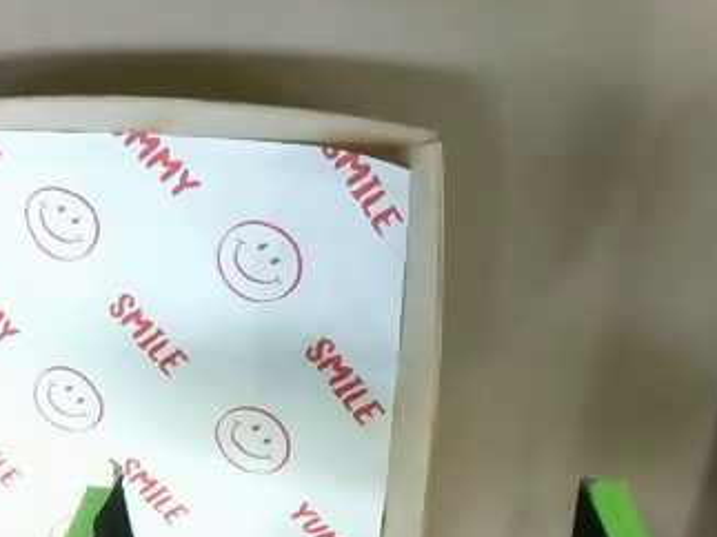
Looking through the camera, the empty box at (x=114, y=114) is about 5.8 inches away.
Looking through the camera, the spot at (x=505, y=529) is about 7.1 inches away.
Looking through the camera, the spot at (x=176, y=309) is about 6.7 inches away.
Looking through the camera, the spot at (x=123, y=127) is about 6.0 inches away.
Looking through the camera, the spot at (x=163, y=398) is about 7.0 inches away.
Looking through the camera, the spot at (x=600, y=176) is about 5.9 inches away.
